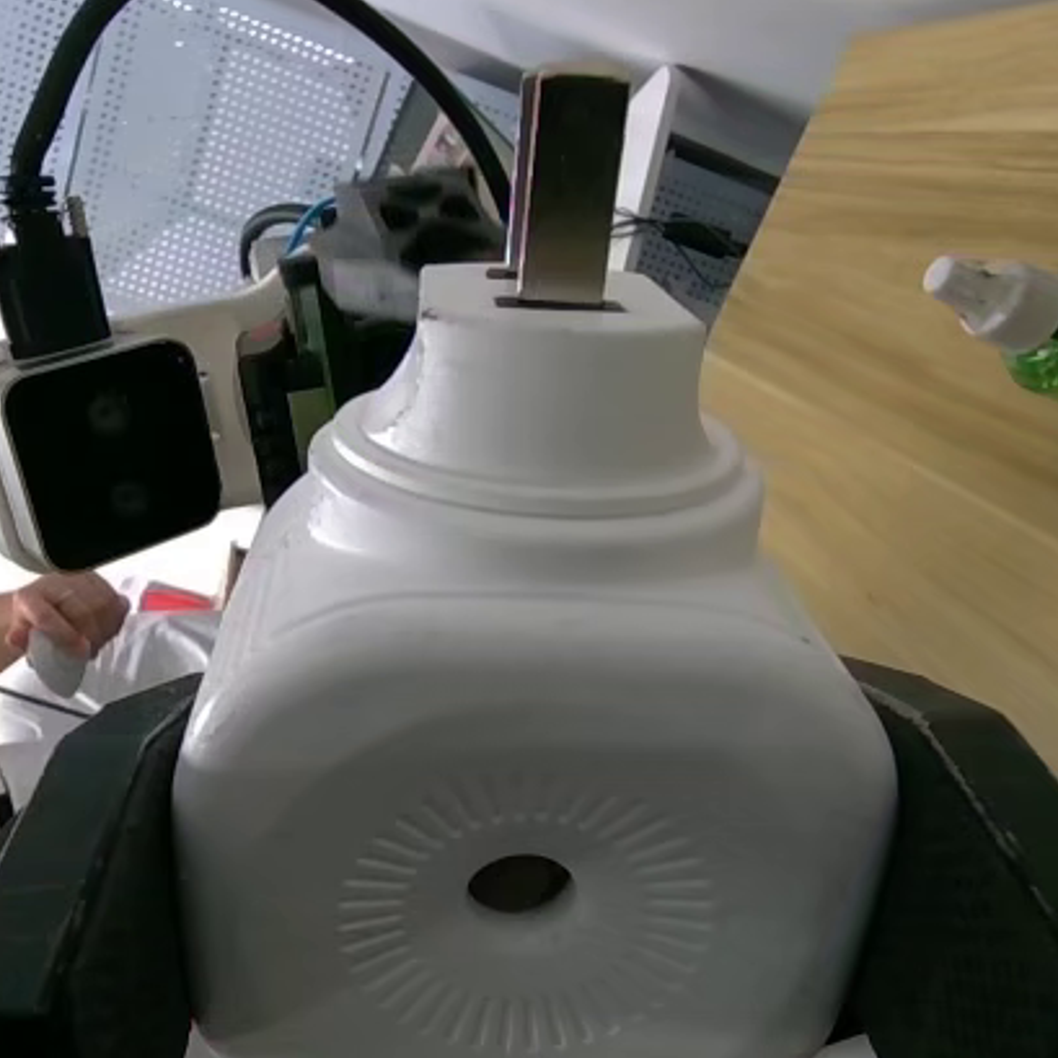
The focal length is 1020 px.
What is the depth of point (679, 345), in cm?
7.2
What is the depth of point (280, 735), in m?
0.07
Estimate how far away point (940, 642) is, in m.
0.41
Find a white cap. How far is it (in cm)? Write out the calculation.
Pixel: (1012, 306)
Endpoints: (992, 341), (999, 262)
Apparent span = sqrt((999 - 992)^2 + (341 - 262)^2) = 79 px
True span: about 2.6 cm
Depth = focal length * true span / apparent span = 1020 * 2.6 / 79 = 33.6 cm
